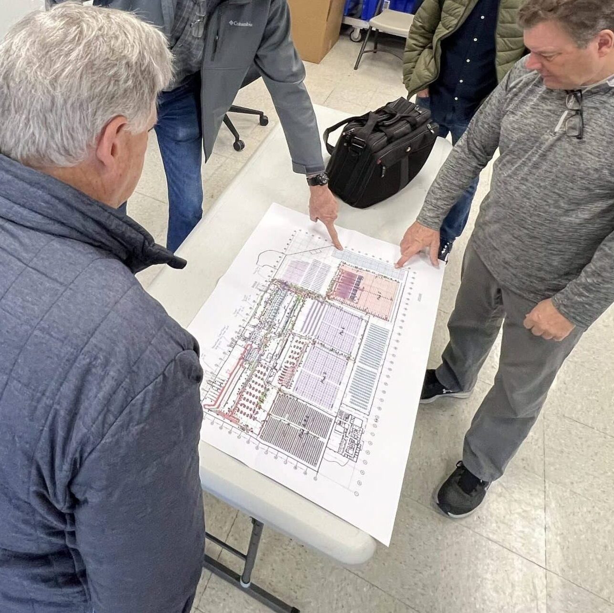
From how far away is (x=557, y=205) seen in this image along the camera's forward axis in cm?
95

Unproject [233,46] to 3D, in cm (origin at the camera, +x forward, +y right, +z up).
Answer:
(112, -18, 63)

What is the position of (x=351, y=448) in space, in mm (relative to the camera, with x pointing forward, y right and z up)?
(769, 74, -238)

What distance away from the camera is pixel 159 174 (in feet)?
8.13

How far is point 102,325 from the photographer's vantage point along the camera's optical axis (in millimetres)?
443

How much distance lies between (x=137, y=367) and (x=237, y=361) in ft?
1.35

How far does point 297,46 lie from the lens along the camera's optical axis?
357 cm

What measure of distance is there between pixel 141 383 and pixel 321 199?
818mm

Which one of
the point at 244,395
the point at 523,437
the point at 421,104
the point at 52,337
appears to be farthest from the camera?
the point at 421,104

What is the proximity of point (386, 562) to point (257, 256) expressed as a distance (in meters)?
1.02

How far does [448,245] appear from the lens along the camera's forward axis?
1.25 meters

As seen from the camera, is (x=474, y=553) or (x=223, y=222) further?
(x=474, y=553)

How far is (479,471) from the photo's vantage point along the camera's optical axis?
141 cm

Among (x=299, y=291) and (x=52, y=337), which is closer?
(x=52, y=337)

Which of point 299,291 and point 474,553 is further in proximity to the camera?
point 474,553

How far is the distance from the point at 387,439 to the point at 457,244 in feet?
5.77

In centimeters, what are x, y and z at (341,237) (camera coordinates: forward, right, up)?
(115, 9, 17)

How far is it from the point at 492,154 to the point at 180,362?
1020 millimetres

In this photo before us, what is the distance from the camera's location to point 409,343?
935mm

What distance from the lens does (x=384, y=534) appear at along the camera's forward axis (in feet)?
2.23

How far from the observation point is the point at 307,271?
1.05 metres

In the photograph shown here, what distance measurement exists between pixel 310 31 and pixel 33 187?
3649mm

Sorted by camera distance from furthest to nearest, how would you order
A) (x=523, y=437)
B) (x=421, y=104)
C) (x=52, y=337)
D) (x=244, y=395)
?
(x=421, y=104) > (x=523, y=437) > (x=244, y=395) > (x=52, y=337)
